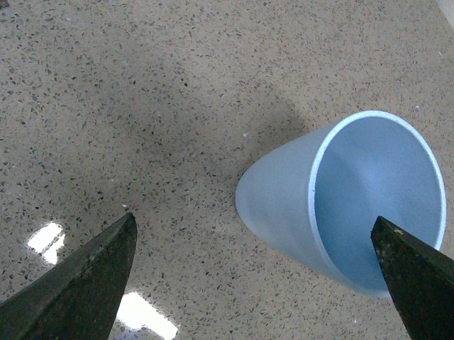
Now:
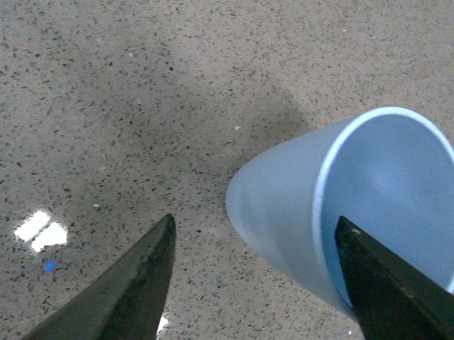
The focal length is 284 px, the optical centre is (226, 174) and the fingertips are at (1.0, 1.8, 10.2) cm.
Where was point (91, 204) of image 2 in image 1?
[120, 204]
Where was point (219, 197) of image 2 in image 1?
[231, 197]
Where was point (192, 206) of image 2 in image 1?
[207, 205]
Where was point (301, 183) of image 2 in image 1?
[296, 180]
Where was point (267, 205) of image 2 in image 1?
[272, 201]
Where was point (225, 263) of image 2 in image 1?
[238, 256]
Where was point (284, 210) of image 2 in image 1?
[286, 204]
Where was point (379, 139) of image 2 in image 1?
[365, 141]
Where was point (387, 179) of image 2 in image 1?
[377, 176]
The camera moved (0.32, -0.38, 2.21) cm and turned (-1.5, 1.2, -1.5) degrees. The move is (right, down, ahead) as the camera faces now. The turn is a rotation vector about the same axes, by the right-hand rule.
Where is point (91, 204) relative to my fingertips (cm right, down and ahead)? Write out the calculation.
In image 1: (120, 204)
Lens distortion: small
Corrected for the turn = (120, 204) rotated by (1.5, -1.2, 1.5) degrees = (113, 194)
Disparity in x = 113 - 91 = 22 px
Pixels from centre = 113 - 226 = -113 px
Depth = (focal length * move right - pixels from centre * move ahead) / disparity = (284 * 0.32 - (-113) * 2.21) / 22 = (90.88 - (-249.73)) / 22 = 340.61 / 22 = 15.5 cm
Right of the camera = (x - centre x) * depth / focal length = (91 - 226) * 15.5 / 284 = -7.4 cm
Down from the camera = (y - centre y) * depth / focal length = (204 - 174) * 15.5 / 284 = 1.6 cm
From the fingertips = (right, down, depth) - fingertips = (-7.4, 1.6, 15.5) - (1.0, 1.8, 10.2) = (-8.4, -0.2, 5.3) cm
Between the fingers? no
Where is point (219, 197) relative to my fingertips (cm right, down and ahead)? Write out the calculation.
In image 1: (231, 197)
Lens distortion: small
Corrected for the turn = (231, 197) rotated by (1.5, -1.2, 1.5) degrees = (225, 190)
Disparity in y = 190 - 197 = -7 px, too small to triangulate
Depth ~ 18.3 cm
Right of the camera = (x - centre x) * depth / focal length = (219 - 226) * 18.3 / 284 = -0.5 cm
Down from the camera = (y - centre y) * depth / focal length = (197 - 174) * 18.3 / 284 = 1.5 cm
From the fingertips = (right, down, depth) - fingertips = (-0.5, 1.5, 18.3) - (1.0, 1.8, 10.2) = (-1.5, -0.3, 8.1) cm
Between the fingers? no
